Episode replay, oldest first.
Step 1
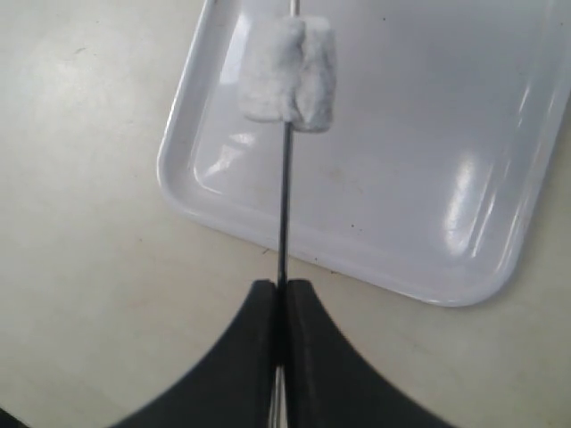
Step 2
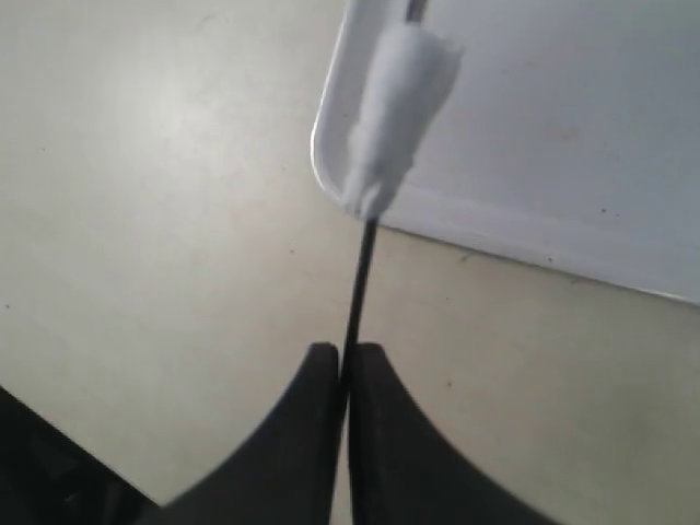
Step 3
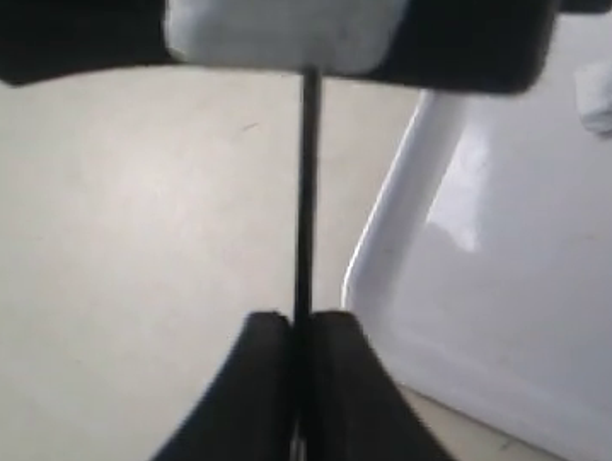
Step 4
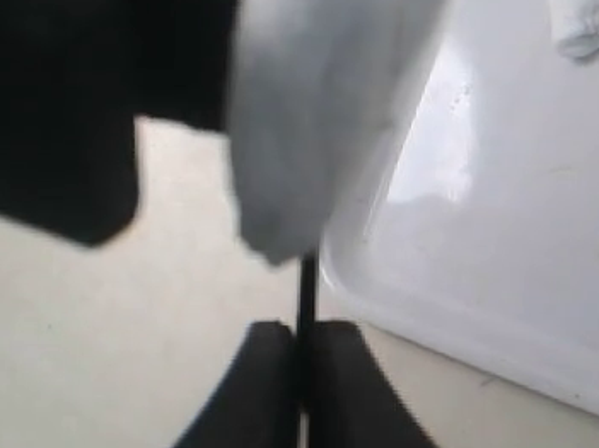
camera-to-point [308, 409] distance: 10 cm.
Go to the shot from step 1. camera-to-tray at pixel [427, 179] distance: 23 cm.
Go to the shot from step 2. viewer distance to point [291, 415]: 9 cm.
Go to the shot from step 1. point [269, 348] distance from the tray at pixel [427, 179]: 17 cm.
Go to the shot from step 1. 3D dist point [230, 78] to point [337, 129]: 7 cm.
